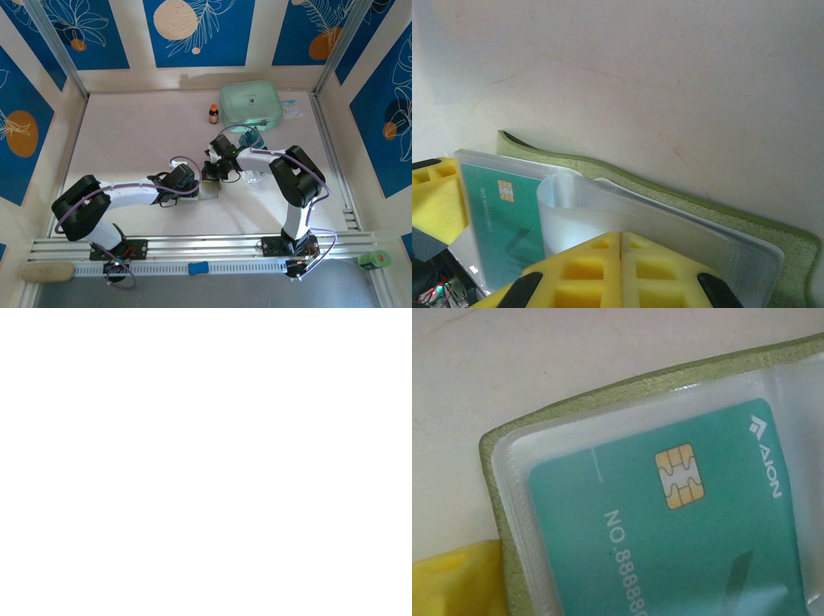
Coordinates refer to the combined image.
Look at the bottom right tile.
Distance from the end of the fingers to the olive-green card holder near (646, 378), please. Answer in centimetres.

The fingertips are 4 cm from the olive-green card holder near (646, 378).

